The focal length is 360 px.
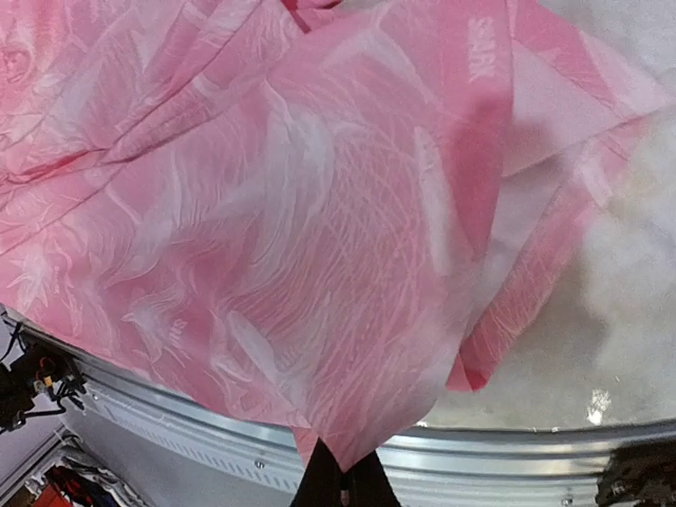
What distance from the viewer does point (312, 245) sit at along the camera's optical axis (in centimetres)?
16.6

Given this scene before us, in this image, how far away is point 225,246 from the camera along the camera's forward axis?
0.190 m

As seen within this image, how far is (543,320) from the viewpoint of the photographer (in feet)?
0.535

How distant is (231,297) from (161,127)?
105 millimetres

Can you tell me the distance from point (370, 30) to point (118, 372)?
0.396 metres

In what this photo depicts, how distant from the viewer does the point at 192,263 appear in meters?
0.201

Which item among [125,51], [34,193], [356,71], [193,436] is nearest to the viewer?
[356,71]

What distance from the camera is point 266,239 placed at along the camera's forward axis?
0.178 m

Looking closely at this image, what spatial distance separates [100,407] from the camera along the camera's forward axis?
405 millimetres

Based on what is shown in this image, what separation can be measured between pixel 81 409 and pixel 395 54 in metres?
0.654

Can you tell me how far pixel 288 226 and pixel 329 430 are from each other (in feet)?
0.349

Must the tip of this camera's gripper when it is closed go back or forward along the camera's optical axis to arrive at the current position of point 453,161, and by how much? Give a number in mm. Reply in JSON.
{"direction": "forward", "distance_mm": 44}

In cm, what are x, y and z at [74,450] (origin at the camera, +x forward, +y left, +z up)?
(57.4, 60.0, -44.8)

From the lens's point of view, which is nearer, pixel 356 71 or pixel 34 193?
pixel 356 71

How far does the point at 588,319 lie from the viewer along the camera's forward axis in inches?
6.07

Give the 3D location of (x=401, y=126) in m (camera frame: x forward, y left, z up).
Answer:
(0.138, -0.025, 0.051)

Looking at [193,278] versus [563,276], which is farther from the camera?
[193,278]

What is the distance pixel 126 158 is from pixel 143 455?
46.1 centimetres

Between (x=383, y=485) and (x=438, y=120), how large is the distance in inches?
4.96

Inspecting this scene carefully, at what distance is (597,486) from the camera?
7.56 inches

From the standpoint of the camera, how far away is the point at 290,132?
156 millimetres

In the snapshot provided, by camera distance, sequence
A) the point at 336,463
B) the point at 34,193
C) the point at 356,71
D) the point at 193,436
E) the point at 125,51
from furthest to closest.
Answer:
the point at 193,436 > the point at 34,193 > the point at 125,51 > the point at 356,71 > the point at 336,463

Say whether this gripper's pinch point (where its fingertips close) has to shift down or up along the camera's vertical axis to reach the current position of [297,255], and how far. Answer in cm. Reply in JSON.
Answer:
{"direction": "up", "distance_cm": 5.1}

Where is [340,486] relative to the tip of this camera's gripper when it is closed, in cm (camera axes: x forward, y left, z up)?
(-2.9, 0.1, 0.4)

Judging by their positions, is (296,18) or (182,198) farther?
(182,198)

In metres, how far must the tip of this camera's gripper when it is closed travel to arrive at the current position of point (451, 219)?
0.093

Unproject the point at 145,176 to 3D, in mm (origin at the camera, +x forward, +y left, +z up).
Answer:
(192, 117, 45)
